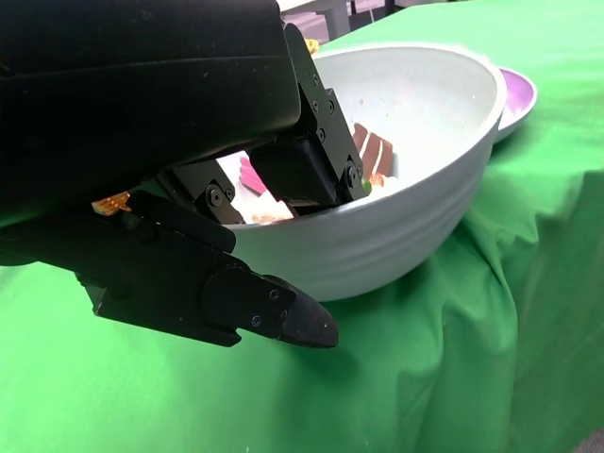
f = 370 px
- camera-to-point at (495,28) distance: 21.4 inches.
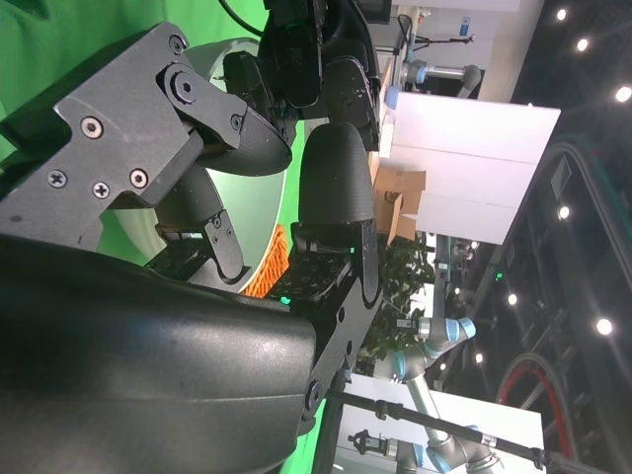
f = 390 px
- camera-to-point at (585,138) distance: 161.9 inches.
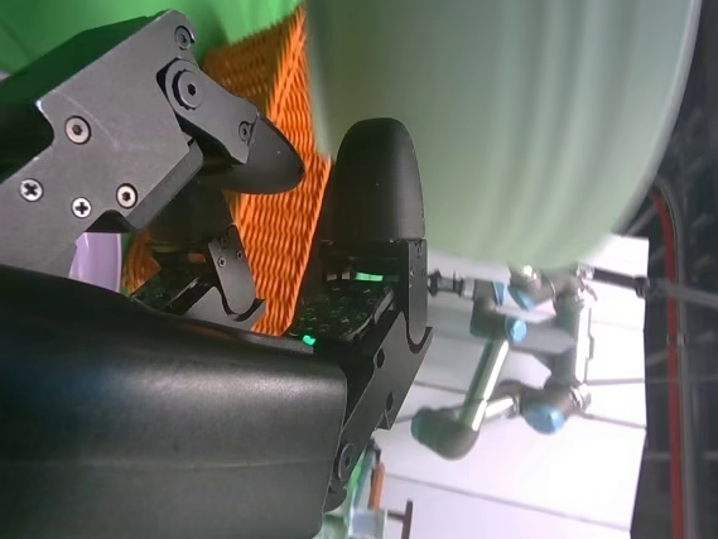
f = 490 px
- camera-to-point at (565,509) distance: 72.7 inches.
